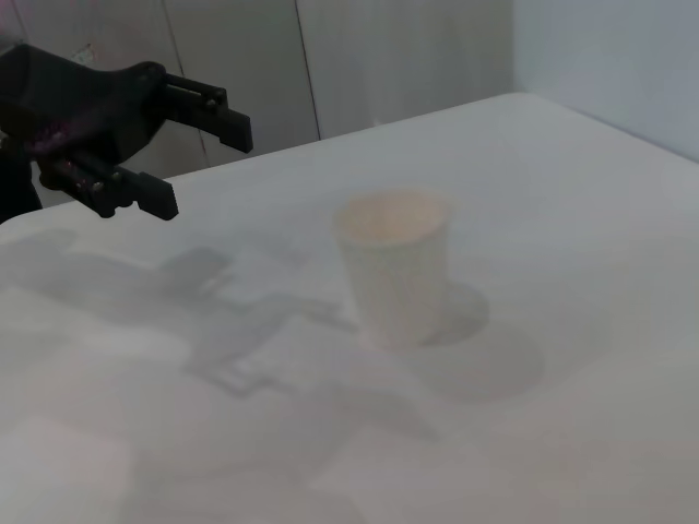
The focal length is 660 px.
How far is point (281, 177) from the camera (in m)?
0.656
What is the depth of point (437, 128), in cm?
72.1
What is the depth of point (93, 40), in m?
1.603
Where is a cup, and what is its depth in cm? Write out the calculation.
Position in the image: (389, 231)
Edge pixels: (392, 190), (392, 347)
Size in the image = 347 - 190 = 157 px
Physical size ≈ 9.9 cm
Distance from the camera = focal length * physical size / size in the image = 660 * 9.9 / 157 = 41.6 cm
